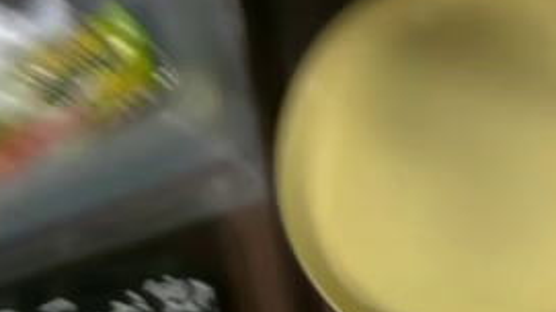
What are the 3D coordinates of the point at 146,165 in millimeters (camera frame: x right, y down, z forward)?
(-58, 5, 323)

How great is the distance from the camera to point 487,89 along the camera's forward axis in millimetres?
309

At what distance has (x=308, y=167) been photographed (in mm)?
321

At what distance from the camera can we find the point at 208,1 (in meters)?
0.35

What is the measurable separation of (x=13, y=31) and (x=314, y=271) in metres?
0.18

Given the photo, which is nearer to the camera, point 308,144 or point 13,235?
point 308,144

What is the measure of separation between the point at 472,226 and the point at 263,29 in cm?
14.3

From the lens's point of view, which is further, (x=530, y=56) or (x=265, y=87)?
(x=265, y=87)

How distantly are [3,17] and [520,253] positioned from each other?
0.891 ft

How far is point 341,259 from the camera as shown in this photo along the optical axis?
31.4cm

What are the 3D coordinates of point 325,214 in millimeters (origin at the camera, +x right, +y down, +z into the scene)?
(23, 28, 320)

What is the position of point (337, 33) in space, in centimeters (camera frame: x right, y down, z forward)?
(2.9, -5.7, 31.9)

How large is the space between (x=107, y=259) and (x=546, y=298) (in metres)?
0.22

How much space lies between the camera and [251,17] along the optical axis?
348 millimetres

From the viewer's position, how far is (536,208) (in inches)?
11.56

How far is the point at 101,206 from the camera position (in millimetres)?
350

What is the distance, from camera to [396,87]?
321 mm

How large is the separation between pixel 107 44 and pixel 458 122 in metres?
0.17

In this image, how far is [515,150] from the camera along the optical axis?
30.1 centimetres

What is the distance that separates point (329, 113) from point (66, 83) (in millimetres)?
125
